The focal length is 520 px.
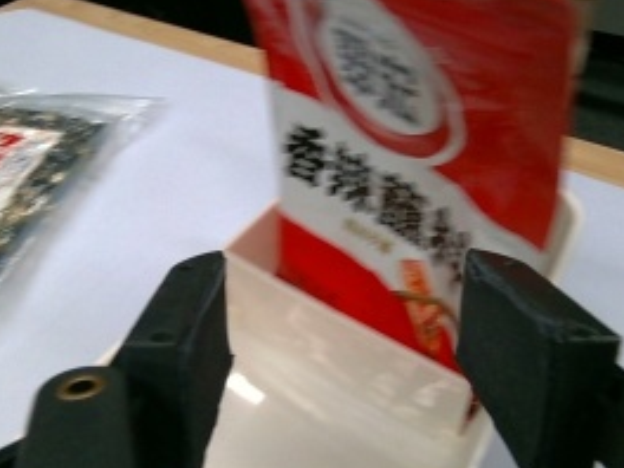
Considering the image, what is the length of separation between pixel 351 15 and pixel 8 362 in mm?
246

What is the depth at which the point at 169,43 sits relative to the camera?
21.80 inches

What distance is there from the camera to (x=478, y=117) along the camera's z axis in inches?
6.12

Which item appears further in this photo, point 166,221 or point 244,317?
point 166,221

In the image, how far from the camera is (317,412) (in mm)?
247

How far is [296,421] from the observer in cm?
24.5

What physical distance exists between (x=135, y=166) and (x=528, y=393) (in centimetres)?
36.3

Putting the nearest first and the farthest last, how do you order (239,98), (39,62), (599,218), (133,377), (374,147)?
(133,377), (374,147), (599,218), (239,98), (39,62)

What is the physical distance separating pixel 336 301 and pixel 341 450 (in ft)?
0.226

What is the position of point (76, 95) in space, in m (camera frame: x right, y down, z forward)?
(-0.201, -0.118, 0.438)

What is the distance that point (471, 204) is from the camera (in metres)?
0.174

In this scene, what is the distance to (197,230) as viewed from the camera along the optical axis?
34.0cm

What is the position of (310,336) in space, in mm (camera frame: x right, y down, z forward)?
(-1, 48, 240)

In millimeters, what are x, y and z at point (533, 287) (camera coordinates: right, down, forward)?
(36, 9, 84)

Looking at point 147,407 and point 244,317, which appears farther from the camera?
point 244,317

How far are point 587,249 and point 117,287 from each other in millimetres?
297

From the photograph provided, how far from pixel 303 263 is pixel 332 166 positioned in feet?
0.185

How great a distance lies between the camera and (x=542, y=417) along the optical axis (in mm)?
72

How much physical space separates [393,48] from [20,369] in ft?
0.804

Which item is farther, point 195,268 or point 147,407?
point 195,268

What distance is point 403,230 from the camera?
205mm

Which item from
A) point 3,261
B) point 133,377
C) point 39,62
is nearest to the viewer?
point 133,377

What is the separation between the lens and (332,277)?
0.245m
